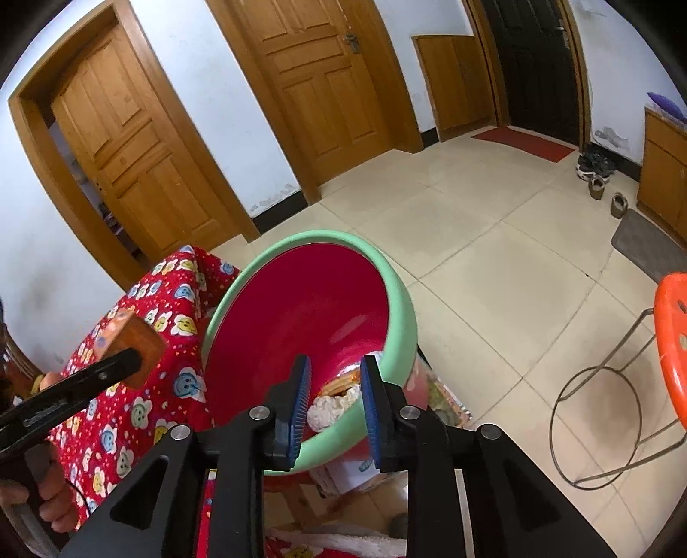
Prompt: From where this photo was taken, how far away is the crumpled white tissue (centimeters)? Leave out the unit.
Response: 35.9

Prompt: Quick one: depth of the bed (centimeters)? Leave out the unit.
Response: no bed in this image

